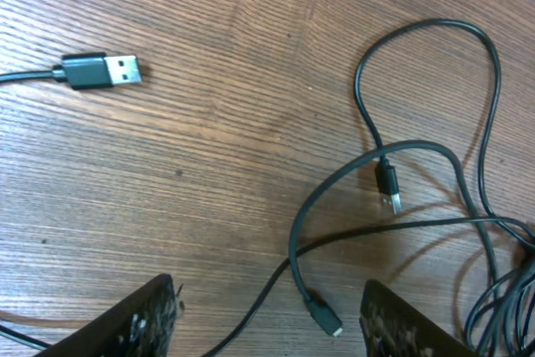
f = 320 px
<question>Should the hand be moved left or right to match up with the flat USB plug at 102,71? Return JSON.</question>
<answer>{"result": "left"}</answer>
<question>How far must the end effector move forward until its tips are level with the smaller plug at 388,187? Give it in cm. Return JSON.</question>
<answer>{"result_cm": 10.6}</answer>
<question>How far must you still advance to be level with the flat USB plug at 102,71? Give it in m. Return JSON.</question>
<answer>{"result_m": 0.076}</answer>
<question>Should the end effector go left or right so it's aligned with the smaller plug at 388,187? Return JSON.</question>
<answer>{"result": "right"}</answer>
